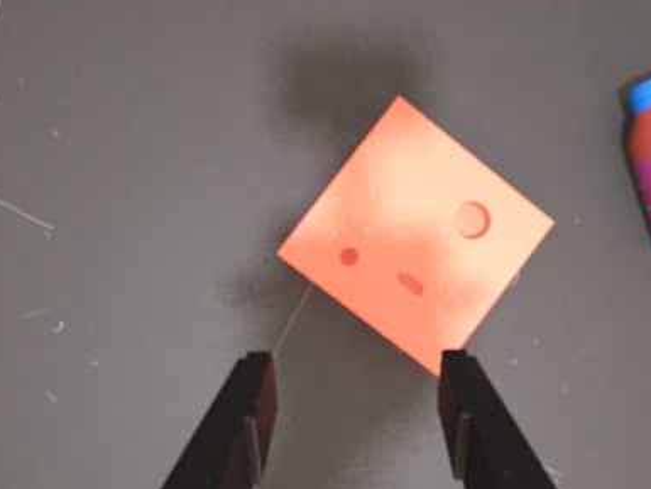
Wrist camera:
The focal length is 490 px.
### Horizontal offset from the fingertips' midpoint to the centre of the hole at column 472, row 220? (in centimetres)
8.8

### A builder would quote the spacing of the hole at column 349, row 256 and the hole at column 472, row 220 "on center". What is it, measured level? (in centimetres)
6.8

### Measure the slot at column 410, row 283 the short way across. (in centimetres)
0.6

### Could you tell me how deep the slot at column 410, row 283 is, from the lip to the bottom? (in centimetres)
0.5

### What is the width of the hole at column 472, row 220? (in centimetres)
2.0

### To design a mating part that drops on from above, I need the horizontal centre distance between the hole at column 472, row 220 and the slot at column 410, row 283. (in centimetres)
4.7

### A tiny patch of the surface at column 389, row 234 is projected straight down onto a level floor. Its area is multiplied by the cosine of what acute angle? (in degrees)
0

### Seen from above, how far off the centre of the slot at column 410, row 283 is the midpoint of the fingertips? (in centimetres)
4.2

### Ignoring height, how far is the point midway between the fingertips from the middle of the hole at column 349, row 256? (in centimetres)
3.5

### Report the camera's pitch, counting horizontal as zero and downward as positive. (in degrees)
86

